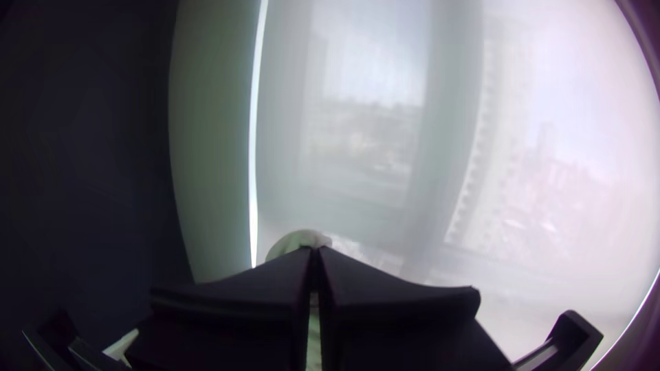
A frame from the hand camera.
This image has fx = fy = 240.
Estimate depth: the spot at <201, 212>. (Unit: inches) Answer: Around 38.1 in.
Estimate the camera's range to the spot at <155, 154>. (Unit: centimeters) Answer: Roughly 89.7 cm.
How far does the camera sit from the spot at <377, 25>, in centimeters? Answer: Around 46.2 cm.
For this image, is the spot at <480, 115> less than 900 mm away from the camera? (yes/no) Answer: yes
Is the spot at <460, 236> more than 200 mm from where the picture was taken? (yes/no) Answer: yes
